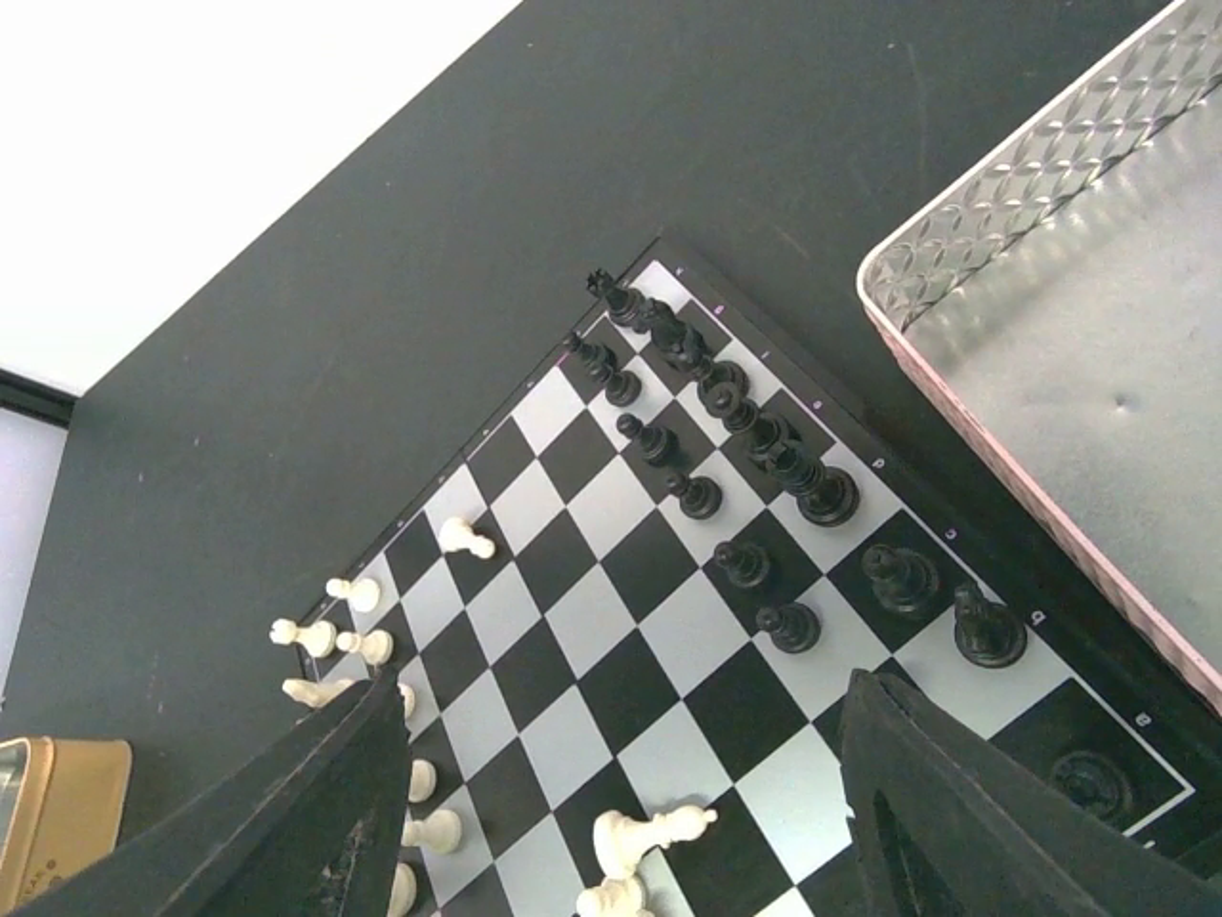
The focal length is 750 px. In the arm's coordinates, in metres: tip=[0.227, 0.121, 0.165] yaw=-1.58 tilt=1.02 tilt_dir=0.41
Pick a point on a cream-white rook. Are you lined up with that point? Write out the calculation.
Cream-white rook: at (625, 839)
Where the gripper would land, going straight down: (927, 771)
Error right in the image ~ -0.087 m
Error up in the image ~ -0.019 m
Image right, in the arm's axes = (cos(yaw), sin(yaw)) = (cos(-1.58), sin(-1.58)) = (-0.009, -1.000)
Image up, in the arm's axes = (-sin(yaw), cos(yaw)) = (1.000, -0.009)
Move = error right * image right + error up * image up = -0.087 * (-0.009, -1.000) + (-0.019) * (1.000, -0.009) = (-0.018, 0.087) m
New position = tip + move = (0.227, 0.121) + (-0.018, 0.087) = (0.209, 0.208) m
Distance to move = sqrt((-0.018)**2 + 0.087**2) = 0.089 m
Lined up (within 0.02 m)? 0.089 >= 0.02, so no
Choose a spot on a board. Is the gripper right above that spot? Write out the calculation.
Board: at (592, 673)
Where the gripper would land, going straight down: (927, 771)
Error right in the image ~ -0.107 m
Error up in the image ~ 0.035 m
Image right, in the arm's axes = (cos(yaw), sin(yaw)) = (cos(-1.58), sin(-1.58)) = (-0.009, -1.000)
Image up, in the arm's axes = (-sin(yaw), cos(yaw)) = (1.000, -0.009)
Move = error right * image right + error up * image up = -0.107 * (-0.009, -1.000) + 0.035 * (1.000, -0.009) = (0.036, 0.107) m
New position = tip + move = (0.227, 0.121) + (0.036, 0.107) = (0.263, 0.228) m
Distance to move = sqrt(0.036**2 + 0.107**2) = 0.113 m
Lined up (within 0.02 m)? 0.113 >= 0.02, so no
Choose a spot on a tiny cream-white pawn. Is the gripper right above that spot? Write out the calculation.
Tiny cream-white pawn: at (363, 593)
Where the gripper would land, going straight down: (927, 771)
Error right in the image ~ -0.240 m
Error up in the image ~ 0.084 m
Image right, in the arm's axes = (cos(yaw), sin(yaw)) = (cos(-1.58), sin(-1.58)) = (-0.009, -1.000)
Image up, in the arm's axes = (-sin(yaw), cos(yaw)) = (1.000, -0.009)
Move = error right * image right + error up * image up = -0.240 * (-0.009, -1.000) + 0.084 * (1.000, -0.009) = (0.086, 0.239) m
New position = tip + move = (0.227, 0.121) + (0.086, 0.239) = (0.313, 0.360) m
Distance to move = sqrt(0.086**2 + 0.239**2) = 0.254 m
Lined up (within 0.02 m)? 0.254 >= 0.02, so no
